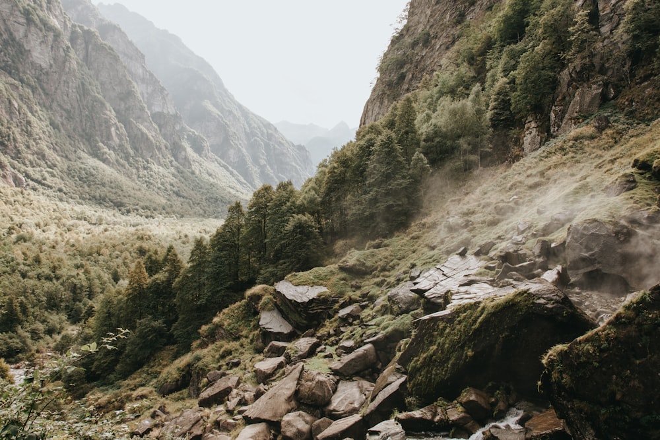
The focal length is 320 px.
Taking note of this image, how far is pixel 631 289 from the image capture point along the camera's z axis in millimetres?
9727

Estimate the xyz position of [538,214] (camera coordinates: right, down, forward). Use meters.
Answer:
(10.07, -0.29, 15.59)

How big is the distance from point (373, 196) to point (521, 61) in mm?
20151

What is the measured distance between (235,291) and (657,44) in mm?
42430

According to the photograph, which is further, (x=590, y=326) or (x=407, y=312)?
(x=407, y=312)

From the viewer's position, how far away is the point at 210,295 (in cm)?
3700

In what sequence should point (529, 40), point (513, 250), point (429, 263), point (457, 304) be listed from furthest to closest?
point (529, 40), point (429, 263), point (513, 250), point (457, 304)

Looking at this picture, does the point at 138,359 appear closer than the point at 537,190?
No

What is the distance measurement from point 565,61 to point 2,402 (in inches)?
1521

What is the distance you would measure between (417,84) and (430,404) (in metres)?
62.1

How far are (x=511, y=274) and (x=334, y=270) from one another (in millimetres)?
13970

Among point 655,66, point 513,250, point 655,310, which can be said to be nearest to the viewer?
point 655,310

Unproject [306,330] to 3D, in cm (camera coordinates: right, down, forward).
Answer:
(-149, 705, 2055)

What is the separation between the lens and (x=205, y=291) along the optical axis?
37469 mm

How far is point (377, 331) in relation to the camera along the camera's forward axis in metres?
14.4

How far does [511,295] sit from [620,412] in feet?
11.3

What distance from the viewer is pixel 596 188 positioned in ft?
48.9

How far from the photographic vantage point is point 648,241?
1014cm

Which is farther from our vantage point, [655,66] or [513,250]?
[655,66]

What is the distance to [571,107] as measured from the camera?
85.7ft

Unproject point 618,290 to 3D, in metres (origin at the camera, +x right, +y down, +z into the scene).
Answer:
(8.89, 2.17, 9.95)

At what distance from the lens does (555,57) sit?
29.7 meters

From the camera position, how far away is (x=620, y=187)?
13203mm
